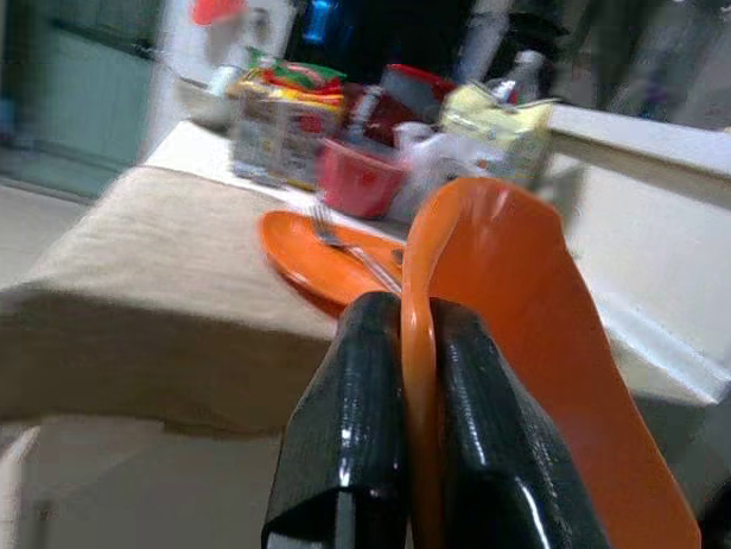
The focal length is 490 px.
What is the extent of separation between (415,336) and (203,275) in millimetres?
297

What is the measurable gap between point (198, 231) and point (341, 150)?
0.269 meters

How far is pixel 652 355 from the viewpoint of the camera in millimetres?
525

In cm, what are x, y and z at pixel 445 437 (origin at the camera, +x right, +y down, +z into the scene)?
(1.0, 2.1, 6.3)

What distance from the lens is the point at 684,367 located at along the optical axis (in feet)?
1.620

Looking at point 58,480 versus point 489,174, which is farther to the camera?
point 489,174

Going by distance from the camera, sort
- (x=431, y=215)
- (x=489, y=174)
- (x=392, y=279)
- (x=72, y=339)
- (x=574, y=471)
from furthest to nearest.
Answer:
(x=489, y=174) → (x=392, y=279) → (x=72, y=339) → (x=431, y=215) → (x=574, y=471)

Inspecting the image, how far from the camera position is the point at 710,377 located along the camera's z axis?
1.547 feet

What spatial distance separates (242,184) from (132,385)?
0.372 m

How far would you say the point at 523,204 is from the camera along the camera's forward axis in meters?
0.158

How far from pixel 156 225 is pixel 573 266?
33.1 cm

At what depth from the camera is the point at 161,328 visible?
28.6 centimetres

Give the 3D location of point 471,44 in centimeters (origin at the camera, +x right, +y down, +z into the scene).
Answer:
(19.1, -41.4, 86.7)

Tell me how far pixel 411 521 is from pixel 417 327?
0.027 meters

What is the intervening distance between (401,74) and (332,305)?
1.850 feet

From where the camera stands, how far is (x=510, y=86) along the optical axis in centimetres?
75.9

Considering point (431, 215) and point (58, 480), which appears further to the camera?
point (58, 480)

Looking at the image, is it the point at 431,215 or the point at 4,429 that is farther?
the point at 4,429

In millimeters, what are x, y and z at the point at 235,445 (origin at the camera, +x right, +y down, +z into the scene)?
(-95, 125, 353)

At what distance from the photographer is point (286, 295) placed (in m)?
0.359

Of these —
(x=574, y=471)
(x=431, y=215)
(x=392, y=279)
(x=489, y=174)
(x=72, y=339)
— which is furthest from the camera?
(x=489, y=174)

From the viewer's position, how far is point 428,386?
0.226ft

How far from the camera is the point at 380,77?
2.762ft
